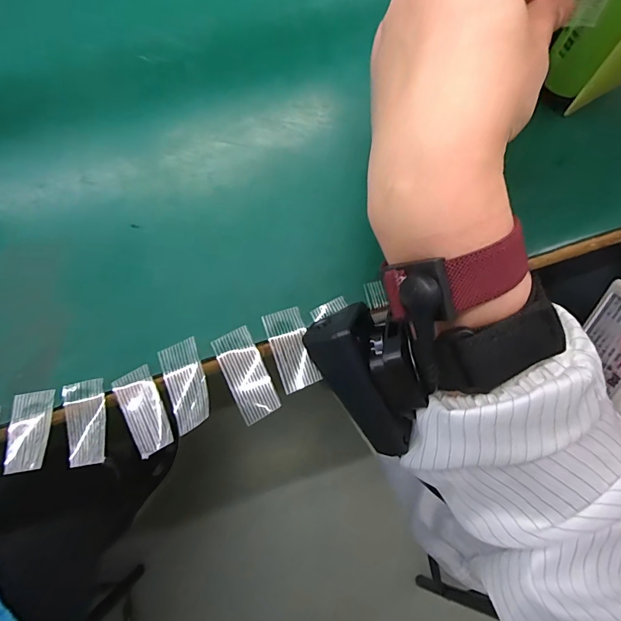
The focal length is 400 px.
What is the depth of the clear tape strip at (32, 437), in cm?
20.3
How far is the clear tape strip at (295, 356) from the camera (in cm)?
20.7
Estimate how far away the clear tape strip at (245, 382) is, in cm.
20.6
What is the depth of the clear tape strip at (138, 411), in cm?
20.8
